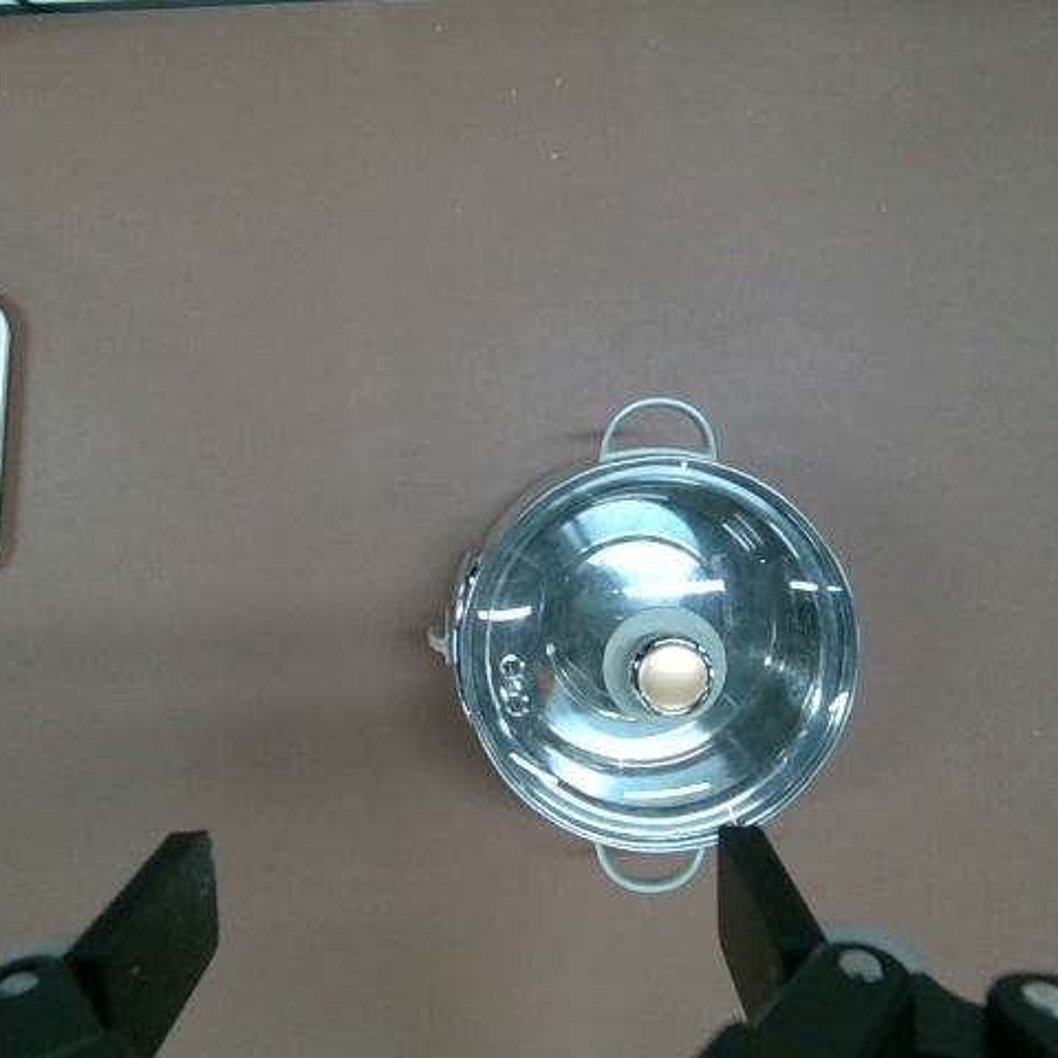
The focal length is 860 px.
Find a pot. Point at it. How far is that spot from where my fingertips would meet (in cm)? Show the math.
Where the fingertips would meet: pixel (467, 843), depth ≈ 16.4 cm
Pot: pixel (646, 638), depth ≈ 47.1 cm
Ahead = object depth − fingertip depth = 47.1 − 16.4 = 30.7 cm
Right of the fingertips ≈ 7.9 cm
Down from the fingertips ≈ -0.2 cm
Straight-line distance = √(ahead² + right² + down²) = √(30.7² + 7.9² + (-0.2)²) = 31.7 cm
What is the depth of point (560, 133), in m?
0.631
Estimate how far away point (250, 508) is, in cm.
64.5
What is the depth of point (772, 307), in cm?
63.6
